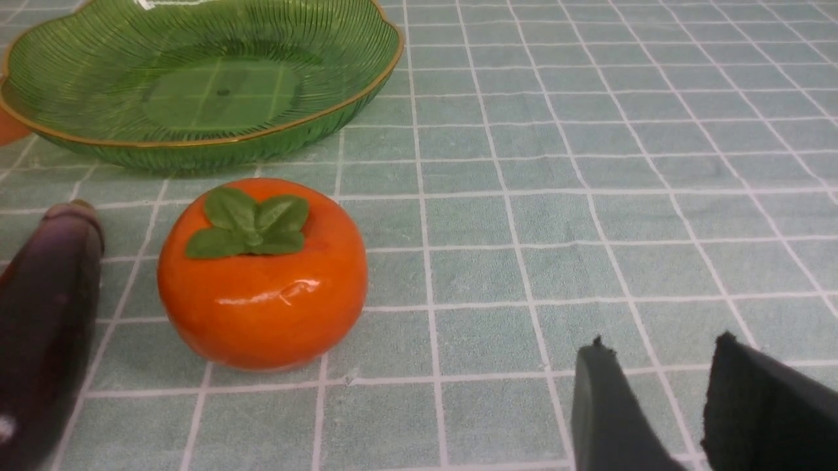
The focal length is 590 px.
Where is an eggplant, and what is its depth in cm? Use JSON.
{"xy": [50, 277], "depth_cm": 25.0}
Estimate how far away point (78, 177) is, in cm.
34.9
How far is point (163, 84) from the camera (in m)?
0.430
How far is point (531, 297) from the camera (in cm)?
29.1
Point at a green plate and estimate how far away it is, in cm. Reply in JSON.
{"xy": [193, 86], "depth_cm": 42.9}
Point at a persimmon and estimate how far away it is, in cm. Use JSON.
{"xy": [263, 262], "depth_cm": 22.2}
